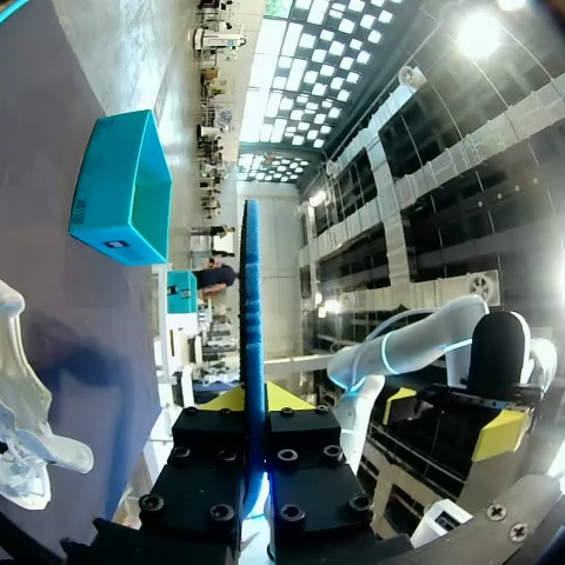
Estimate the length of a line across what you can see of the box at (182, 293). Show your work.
Physical span ≈ 27.4 cm
Opposite edges: (182, 271), (182, 312)
Apparent span = 312 − 271 = 41 px
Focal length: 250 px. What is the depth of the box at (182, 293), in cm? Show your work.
Depth = focal length × physical span / apparent span = 250 × 27.4 / 41 = 167.1 cm
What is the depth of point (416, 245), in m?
4.498
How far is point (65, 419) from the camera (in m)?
0.298
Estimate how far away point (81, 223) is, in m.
0.375
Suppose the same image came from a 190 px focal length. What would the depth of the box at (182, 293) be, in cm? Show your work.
Depth = focal length × physical span / apparent span = 190 × 27.4 / 41 = 127.0 cm
